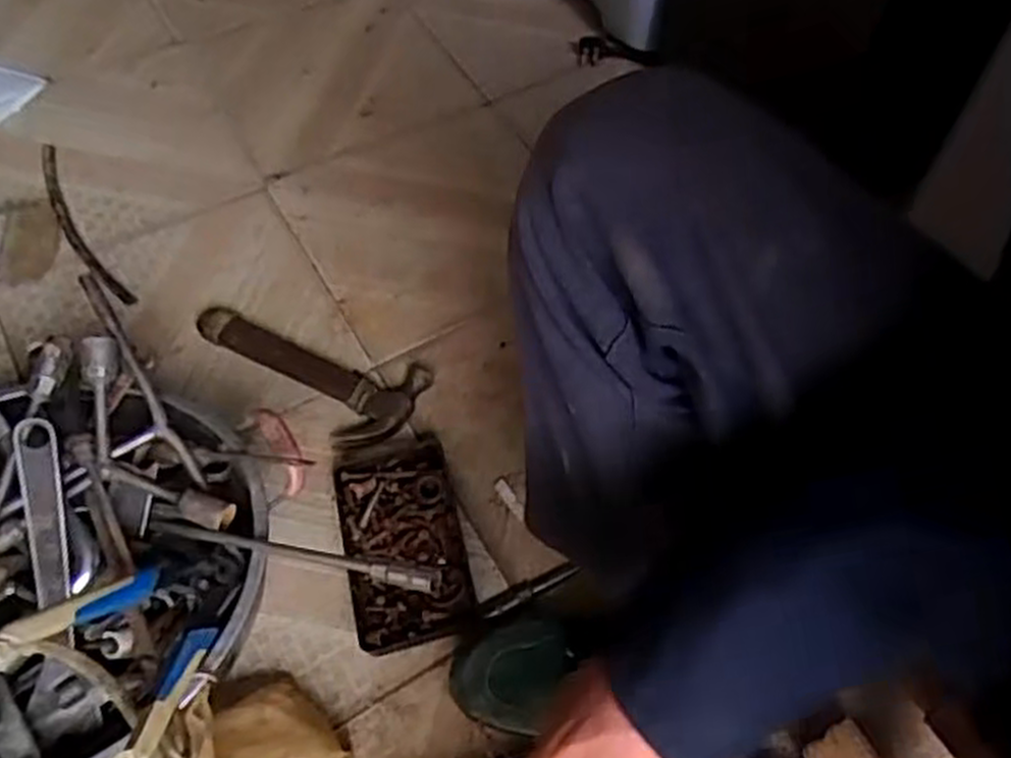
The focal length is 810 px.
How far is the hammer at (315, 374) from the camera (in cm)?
81.8
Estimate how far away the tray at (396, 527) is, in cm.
74.0
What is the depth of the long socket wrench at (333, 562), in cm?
60.9
